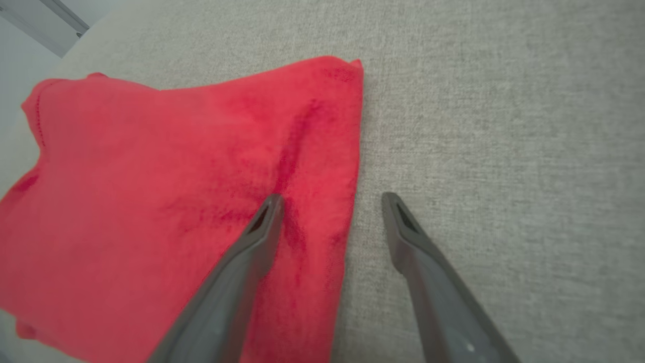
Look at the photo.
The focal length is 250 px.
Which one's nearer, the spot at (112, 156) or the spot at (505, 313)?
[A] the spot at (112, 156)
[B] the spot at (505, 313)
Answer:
B
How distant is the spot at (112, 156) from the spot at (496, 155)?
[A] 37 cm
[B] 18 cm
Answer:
B
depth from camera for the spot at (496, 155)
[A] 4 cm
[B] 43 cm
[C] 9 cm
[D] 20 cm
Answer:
C
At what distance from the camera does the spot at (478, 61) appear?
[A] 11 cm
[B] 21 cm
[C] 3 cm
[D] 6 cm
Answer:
A
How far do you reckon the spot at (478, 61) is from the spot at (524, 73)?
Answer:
2 cm
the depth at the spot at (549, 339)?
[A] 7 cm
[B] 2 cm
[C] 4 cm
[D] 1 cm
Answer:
A
